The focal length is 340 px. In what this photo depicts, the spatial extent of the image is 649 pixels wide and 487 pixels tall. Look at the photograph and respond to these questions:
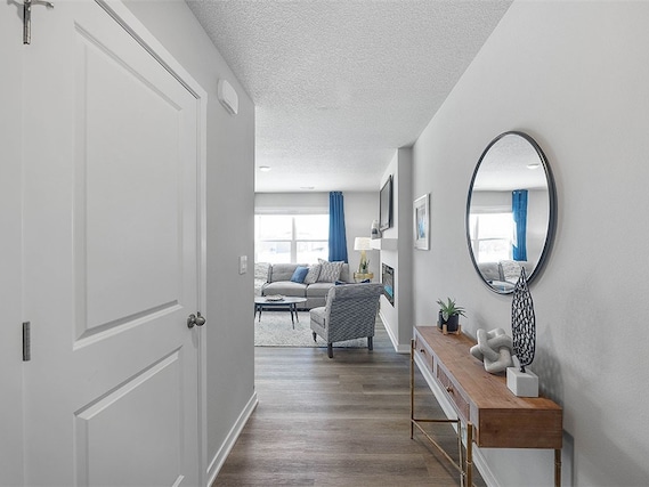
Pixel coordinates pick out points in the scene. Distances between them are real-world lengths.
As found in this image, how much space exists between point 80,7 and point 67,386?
101 cm

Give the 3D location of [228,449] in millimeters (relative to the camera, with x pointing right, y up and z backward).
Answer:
(-579, -1255, -2072)

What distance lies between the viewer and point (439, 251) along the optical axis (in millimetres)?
2763

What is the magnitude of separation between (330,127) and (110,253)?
2587 millimetres

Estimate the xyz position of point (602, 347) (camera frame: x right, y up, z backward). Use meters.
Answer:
(0.88, -0.33, -1.03)

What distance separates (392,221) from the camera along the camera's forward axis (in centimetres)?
449

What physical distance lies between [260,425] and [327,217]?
18.3 ft

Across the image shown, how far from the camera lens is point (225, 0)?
156 centimetres

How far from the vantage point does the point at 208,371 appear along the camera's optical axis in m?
1.80

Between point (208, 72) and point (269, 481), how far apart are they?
2217 millimetres

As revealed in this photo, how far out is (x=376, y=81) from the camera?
7.57ft

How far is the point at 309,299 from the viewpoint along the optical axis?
20.6ft

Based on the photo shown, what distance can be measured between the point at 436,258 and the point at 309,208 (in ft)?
16.2

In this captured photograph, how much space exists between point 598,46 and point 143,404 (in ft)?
6.39

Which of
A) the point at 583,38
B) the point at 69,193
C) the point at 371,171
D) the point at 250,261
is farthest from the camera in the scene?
the point at 371,171

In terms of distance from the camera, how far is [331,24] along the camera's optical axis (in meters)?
1.71

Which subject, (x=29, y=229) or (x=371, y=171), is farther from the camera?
(x=371, y=171)

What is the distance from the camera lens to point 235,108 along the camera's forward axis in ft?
6.97

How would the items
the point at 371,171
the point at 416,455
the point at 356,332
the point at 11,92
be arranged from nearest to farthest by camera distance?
the point at 11,92 → the point at 416,455 → the point at 356,332 → the point at 371,171

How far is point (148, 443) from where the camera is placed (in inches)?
49.2

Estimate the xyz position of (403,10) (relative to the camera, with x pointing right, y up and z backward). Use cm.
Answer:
(38, 110, -159)

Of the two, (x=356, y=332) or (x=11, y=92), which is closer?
(x=11, y=92)

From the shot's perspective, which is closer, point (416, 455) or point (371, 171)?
point (416, 455)
